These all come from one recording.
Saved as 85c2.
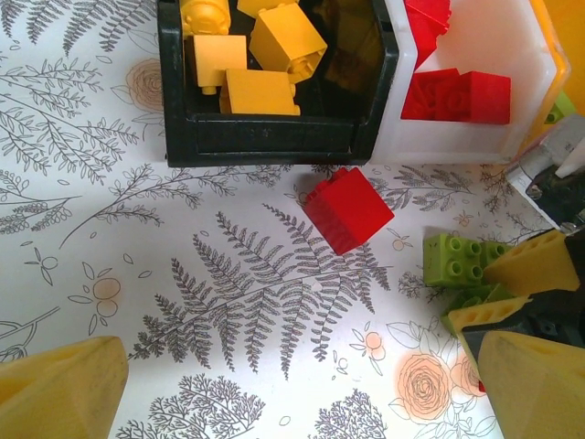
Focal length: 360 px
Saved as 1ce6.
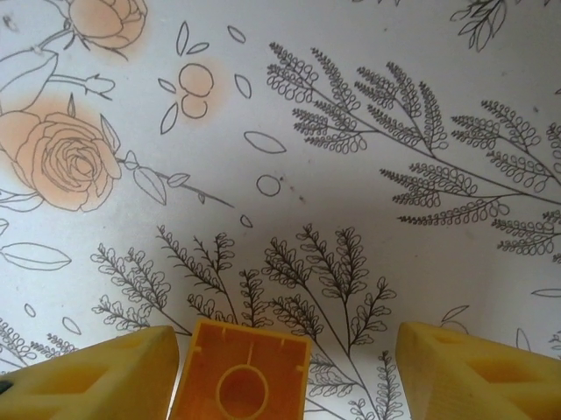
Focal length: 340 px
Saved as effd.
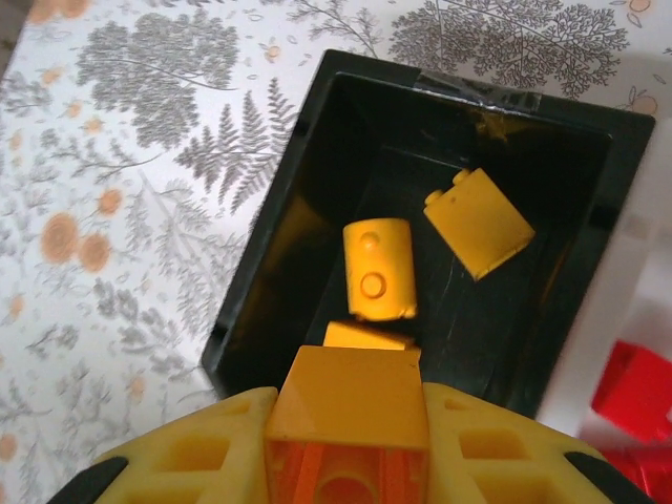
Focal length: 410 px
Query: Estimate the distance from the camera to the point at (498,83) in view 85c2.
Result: 9.4 in
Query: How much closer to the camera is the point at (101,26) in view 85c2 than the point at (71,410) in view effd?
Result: 2.6 in
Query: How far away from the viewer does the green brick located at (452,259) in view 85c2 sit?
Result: 9.1 in
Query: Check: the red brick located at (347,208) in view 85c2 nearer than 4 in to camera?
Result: No
